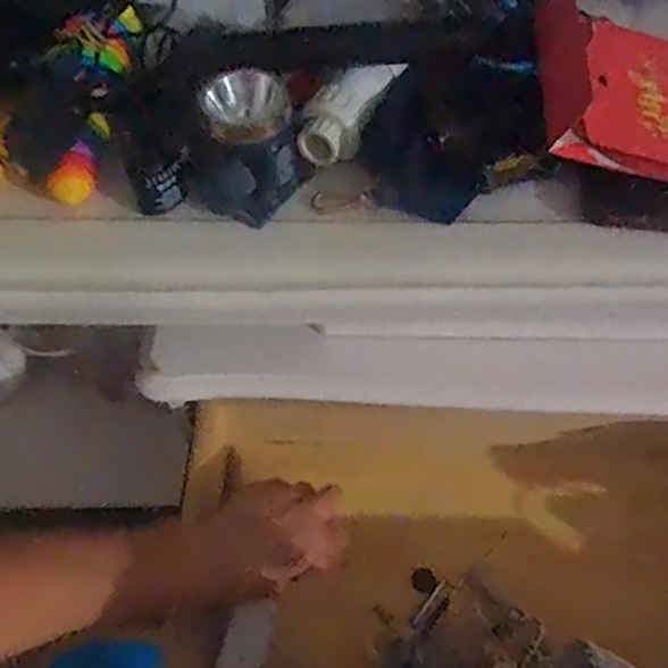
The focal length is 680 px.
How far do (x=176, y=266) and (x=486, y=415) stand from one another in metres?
0.35

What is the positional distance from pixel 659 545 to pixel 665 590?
3.6cm

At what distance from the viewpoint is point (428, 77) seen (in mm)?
421

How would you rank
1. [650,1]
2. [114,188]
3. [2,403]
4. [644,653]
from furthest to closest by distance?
1. [2,403]
2. [644,653]
3. [650,1]
4. [114,188]

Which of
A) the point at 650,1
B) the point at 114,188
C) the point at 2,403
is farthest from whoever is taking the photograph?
the point at 2,403

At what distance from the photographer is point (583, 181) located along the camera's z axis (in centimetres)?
39.0

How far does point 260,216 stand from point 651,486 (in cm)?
42.9

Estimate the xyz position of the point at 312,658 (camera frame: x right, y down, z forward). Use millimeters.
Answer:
(-19, 289, 608)

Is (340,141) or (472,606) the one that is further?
(472,606)

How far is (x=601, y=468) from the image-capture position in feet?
2.01

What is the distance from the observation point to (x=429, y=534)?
0.63 m

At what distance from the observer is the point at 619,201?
1.272 feet

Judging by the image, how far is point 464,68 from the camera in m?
0.42

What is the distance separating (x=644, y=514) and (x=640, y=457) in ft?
0.16

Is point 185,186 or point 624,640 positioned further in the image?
point 624,640

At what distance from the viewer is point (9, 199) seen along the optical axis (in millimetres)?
397

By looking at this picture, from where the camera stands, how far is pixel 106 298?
0.39 m

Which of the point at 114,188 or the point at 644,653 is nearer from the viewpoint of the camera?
the point at 114,188

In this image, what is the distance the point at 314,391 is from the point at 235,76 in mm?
222

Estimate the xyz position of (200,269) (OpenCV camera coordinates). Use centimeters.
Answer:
(-7.5, -3.6, 38.2)

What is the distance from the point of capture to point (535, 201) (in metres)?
0.40

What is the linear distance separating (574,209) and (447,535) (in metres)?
0.35

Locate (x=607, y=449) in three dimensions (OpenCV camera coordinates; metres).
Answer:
(0.244, 0.103, 0.610)
